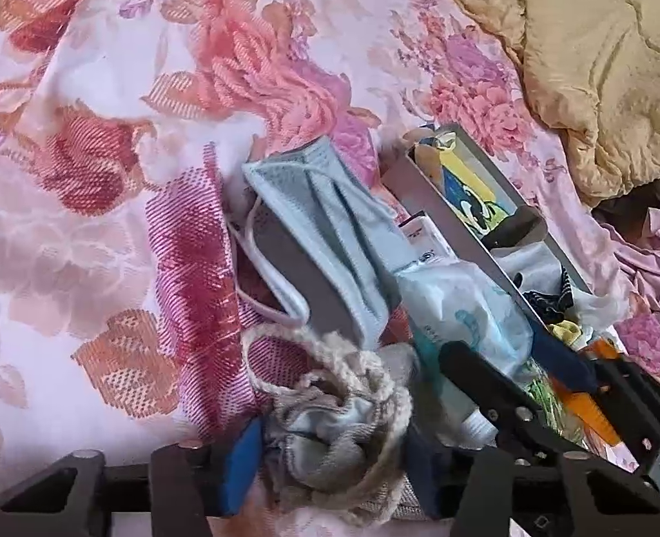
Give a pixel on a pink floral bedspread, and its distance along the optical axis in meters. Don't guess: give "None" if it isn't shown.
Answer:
(24, 228), 0.13 m
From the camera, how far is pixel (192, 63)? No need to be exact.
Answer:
0.22 m
